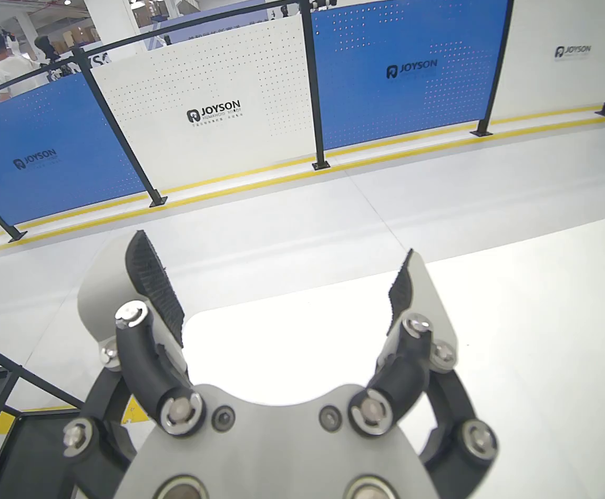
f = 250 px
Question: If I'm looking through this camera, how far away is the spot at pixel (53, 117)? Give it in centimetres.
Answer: 151.8 centimetres

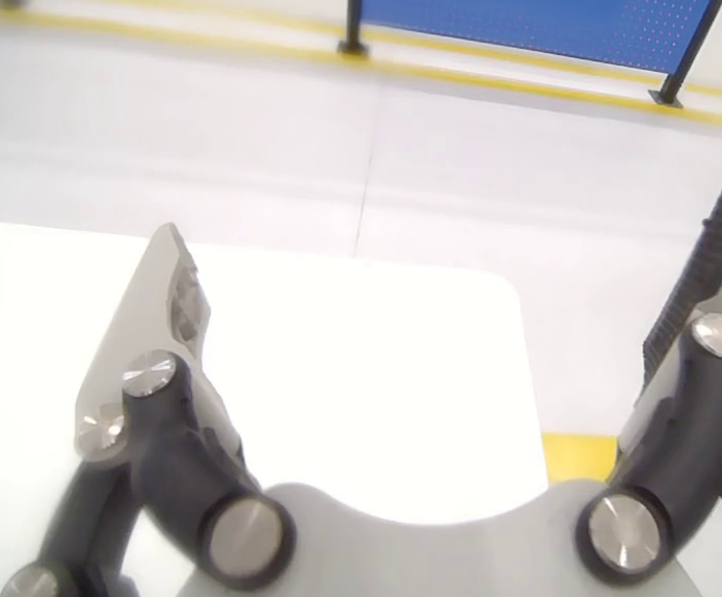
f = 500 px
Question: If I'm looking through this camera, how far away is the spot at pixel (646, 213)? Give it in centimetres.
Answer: 147.1 centimetres

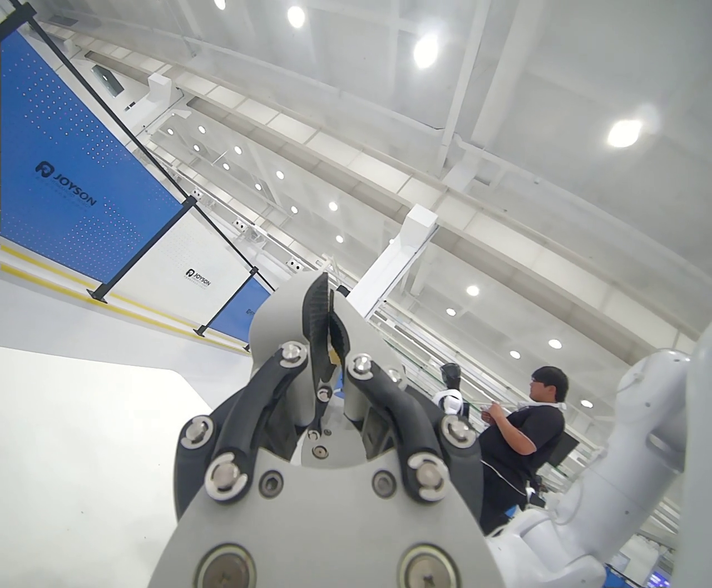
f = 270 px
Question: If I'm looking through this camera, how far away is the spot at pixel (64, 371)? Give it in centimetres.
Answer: 38.3 centimetres

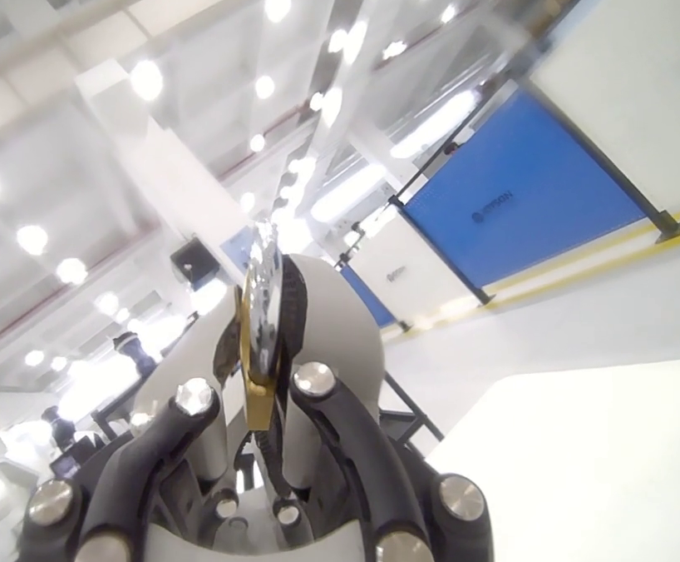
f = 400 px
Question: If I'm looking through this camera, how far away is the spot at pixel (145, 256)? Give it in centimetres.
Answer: 491.2 centimetres

